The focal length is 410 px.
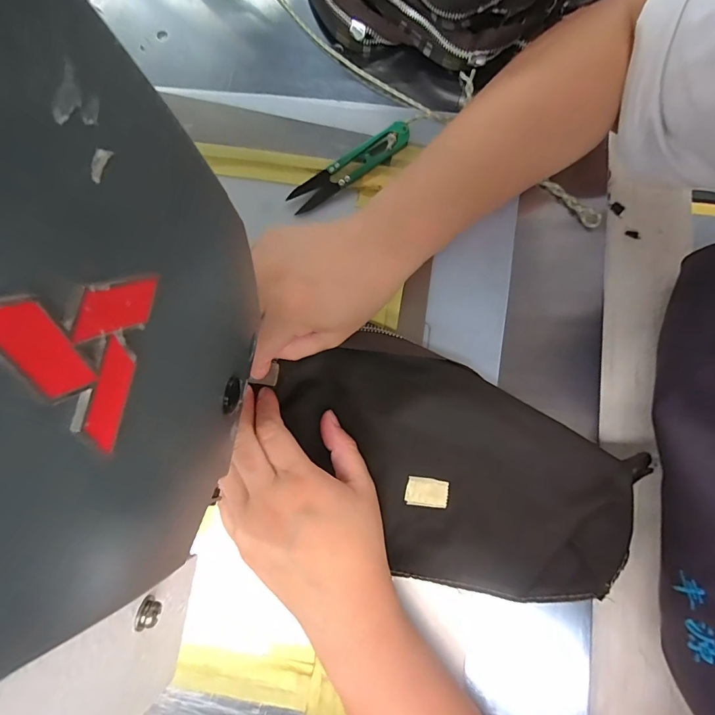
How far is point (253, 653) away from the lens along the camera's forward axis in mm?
249

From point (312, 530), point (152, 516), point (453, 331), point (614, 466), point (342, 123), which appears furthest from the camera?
point (342, 123)

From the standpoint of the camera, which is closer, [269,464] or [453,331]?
[269,464]

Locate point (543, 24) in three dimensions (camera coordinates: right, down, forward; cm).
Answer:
(14.0, -25.0, 30.5)

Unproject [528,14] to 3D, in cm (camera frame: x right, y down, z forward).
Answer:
(12.4, -24.9, 29.4)

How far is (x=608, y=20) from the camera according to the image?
0.25 metres

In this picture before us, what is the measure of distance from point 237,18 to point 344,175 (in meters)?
0.17

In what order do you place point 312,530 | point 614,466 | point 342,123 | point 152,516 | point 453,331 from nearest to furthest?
point 152,516 → point 312,530 → point 614,466 → point 453,331 → point 342,123

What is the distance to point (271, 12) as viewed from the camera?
13.44 inches

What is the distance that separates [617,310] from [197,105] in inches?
14.37

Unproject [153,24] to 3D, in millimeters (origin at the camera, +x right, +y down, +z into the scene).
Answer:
(-175, -286, 348)

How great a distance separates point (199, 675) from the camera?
0.24m

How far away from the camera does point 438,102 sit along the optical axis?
36.0 cm

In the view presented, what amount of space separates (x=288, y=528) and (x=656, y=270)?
315mm

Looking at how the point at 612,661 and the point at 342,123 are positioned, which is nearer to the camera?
the point at 612,661

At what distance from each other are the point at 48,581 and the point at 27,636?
0.041 feet

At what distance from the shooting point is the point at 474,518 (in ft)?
0.83

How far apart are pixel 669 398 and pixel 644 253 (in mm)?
131

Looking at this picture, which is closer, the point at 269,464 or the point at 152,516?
the point at 152,516

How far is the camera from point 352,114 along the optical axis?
0.33 m

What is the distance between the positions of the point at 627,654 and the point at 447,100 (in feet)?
1.42

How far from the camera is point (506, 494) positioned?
247 mm

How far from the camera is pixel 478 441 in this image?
0.25 metres
